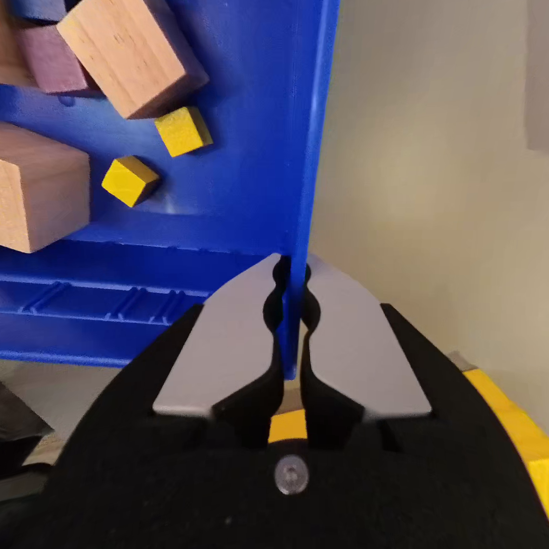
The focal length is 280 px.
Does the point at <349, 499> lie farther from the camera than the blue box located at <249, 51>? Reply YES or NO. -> NO
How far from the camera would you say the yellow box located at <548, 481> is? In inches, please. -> About 7.4 in
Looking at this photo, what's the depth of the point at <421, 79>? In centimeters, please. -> About 16.5 cm
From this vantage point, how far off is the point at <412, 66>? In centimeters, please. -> About 16.2 cm
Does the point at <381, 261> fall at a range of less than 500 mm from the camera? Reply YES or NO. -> YES
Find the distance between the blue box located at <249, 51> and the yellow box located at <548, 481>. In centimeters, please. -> About 34.7 cm
